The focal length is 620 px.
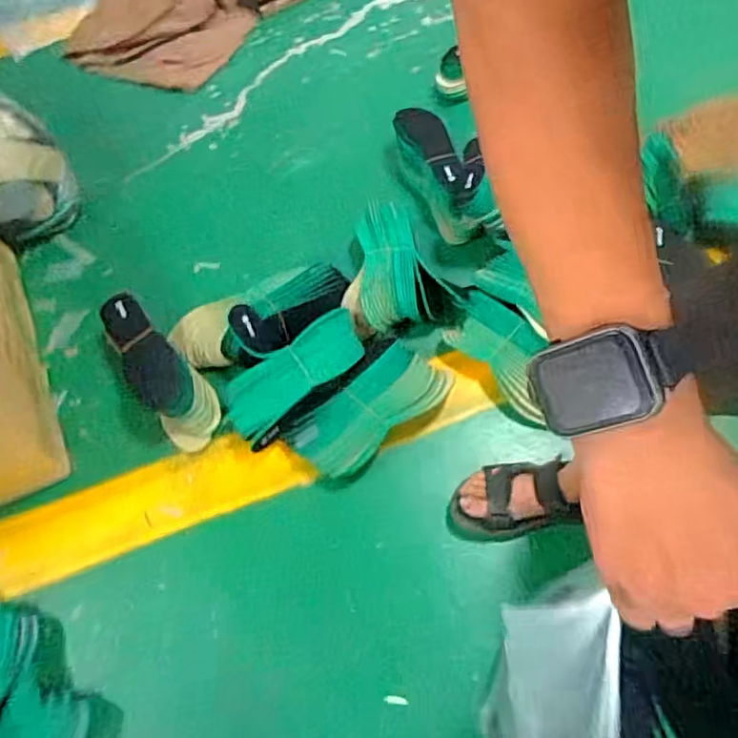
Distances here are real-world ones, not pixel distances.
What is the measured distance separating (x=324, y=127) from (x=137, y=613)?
1133mm

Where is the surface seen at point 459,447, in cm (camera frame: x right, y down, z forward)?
(15.4, 13.4, 106.4)

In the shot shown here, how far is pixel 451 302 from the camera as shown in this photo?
1.181m

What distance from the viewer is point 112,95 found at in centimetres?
164.4

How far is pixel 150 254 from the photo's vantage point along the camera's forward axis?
1414 millimetres

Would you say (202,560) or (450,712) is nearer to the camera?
(450,712)

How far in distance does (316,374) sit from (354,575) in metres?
0.334

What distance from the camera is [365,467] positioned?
40.41 inches

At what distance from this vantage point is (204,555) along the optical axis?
1009 mm

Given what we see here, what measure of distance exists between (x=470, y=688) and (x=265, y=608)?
1.086ft

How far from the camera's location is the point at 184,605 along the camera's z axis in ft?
3.212

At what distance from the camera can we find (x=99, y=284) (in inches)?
52.99

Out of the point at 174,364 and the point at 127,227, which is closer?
the point at 174,364

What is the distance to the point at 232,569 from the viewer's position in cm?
100.6

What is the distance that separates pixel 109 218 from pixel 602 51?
4.465 feet

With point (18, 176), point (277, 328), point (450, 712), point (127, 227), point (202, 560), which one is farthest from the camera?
point (127, 227)

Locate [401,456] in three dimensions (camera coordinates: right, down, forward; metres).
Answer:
(0.055, 0.147, 1.049)

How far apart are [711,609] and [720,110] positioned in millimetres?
371

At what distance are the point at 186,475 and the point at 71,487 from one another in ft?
0.646

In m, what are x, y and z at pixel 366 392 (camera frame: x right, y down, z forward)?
(-0.004, 0.039, 1.040)

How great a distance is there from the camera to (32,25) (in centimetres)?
174.4

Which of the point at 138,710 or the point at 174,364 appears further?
the point at 174,364

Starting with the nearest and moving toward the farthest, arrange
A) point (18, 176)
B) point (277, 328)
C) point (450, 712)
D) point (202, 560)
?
point (450, 712)
point (202, 560)
point (277, 328)
point (18, 176)
